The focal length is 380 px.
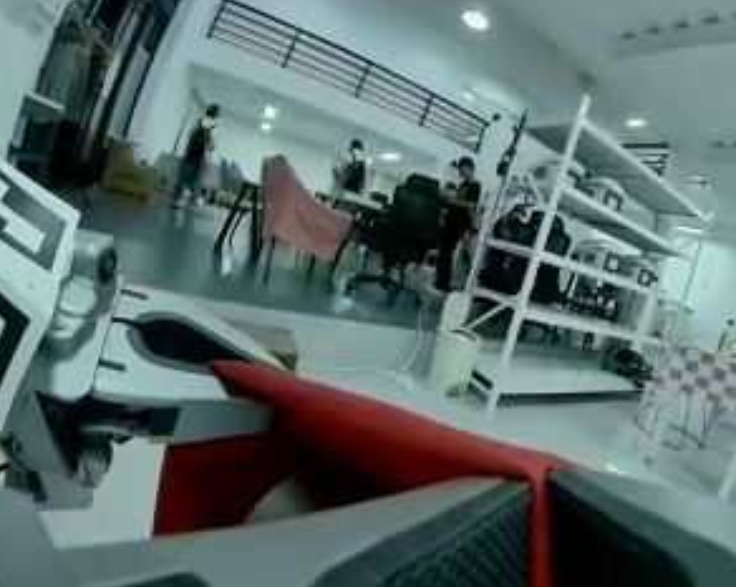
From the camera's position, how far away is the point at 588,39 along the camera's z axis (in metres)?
2.50

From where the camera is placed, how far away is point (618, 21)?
206.7 cm

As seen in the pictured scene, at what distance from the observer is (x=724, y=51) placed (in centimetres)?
146.5

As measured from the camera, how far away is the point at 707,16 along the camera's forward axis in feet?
4.72
